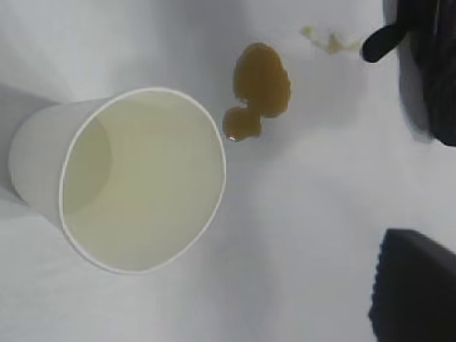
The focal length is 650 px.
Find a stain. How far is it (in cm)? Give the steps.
Position in the image: (261, 83)
Opposite edges: (250, 136), (270, 47)
Apparent size = sqrt((270 - 250)^2 + (136 - 47)^2) = 91 px
Real size: about 5.3 cm
Distance = focal length * real size / apparent size = 650 * 5.3 / 91 = 37.9 cm
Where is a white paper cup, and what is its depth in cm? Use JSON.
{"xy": [124, 171], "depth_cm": 32.1}
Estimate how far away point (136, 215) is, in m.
0.269
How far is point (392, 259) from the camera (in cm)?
11.6
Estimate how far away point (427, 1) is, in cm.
40.8
